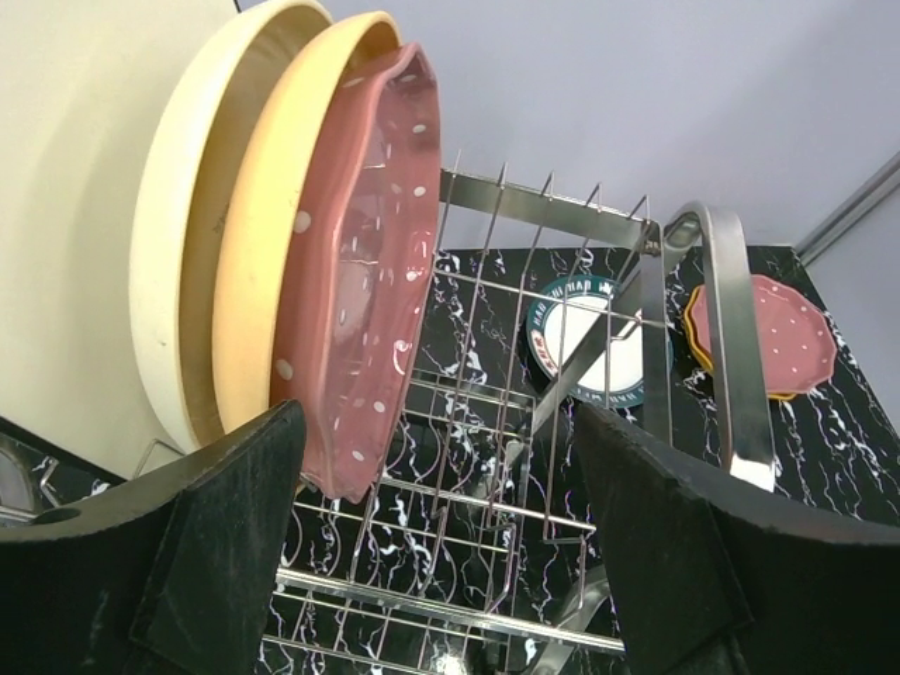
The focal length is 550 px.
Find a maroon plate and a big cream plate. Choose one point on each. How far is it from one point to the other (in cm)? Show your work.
Maroon plate: at (369, 266), depth ~ 29.2 cm
Big cream plate: at (72, 211), depth ~ 19.1 cm
Offset across the image ~ 9.0 cm
Depth offset = 29.2 - 19.1 = 10.1 cm
Distance = sqrt(offset across the image**2 + depth offset**2) = sqrt(9.0**2 + 10.1**2) = 13.5 cm
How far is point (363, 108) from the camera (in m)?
0.165
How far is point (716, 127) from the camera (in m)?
0.651
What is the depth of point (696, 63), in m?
0.569
